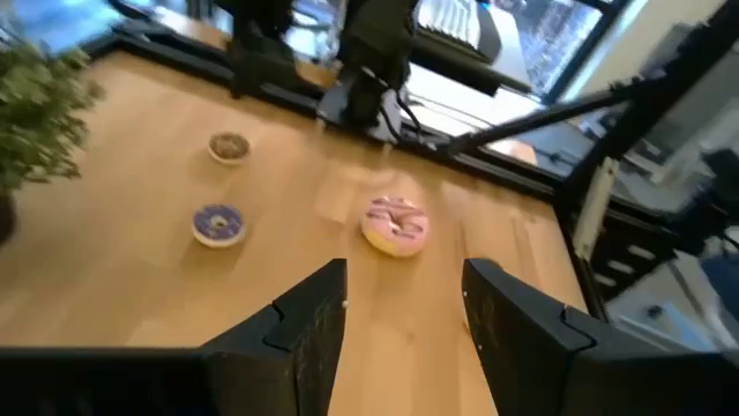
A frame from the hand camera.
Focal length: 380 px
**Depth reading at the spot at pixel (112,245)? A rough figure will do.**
approximately 333 millimeters

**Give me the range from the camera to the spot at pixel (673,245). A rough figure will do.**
approximately 644 millimeters

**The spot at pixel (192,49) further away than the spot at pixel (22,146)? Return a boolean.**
true

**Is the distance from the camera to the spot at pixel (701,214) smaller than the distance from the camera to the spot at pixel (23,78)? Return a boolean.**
false

